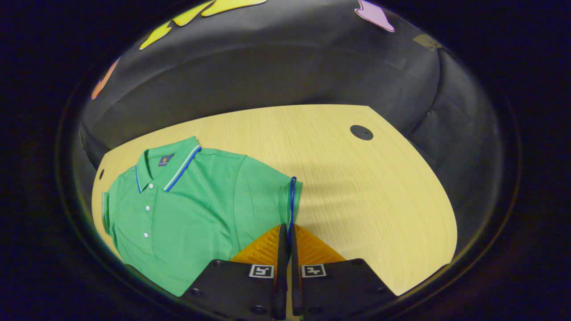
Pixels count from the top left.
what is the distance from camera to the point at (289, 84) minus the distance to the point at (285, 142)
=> The gap is 5.8 cm.
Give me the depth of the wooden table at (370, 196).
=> About 17.3 cm from the camera.
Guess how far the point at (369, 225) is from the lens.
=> The point at (369, 225) sits about 14.4 cm away.
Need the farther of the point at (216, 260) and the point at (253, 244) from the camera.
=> The point at (253, 244) is deeper.
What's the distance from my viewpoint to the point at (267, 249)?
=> Depth: 9.4 cm.
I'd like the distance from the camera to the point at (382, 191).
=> Roughly 17.9 cm.
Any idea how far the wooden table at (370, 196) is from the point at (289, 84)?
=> Approximately 31.7 cm.
